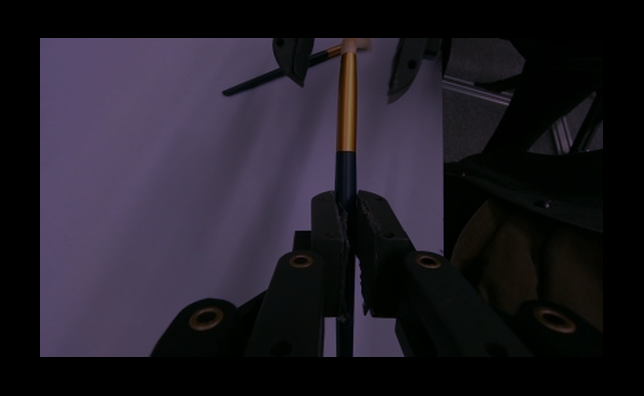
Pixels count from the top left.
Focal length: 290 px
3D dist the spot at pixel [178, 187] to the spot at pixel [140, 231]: 3.7 centimeters
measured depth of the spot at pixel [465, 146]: 109.4 centimeters
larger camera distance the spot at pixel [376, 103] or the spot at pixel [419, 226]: the spot at pixel [376, 103]
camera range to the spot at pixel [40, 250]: 17.0 centimeters
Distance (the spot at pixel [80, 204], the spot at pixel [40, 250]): 3.2 centimeters
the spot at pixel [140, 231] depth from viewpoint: 18.3 centimeters
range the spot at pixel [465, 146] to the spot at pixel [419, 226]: 103.0 centimeters
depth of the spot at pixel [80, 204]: 18.5 centimeters
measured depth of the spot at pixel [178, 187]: 20.0 centimeters
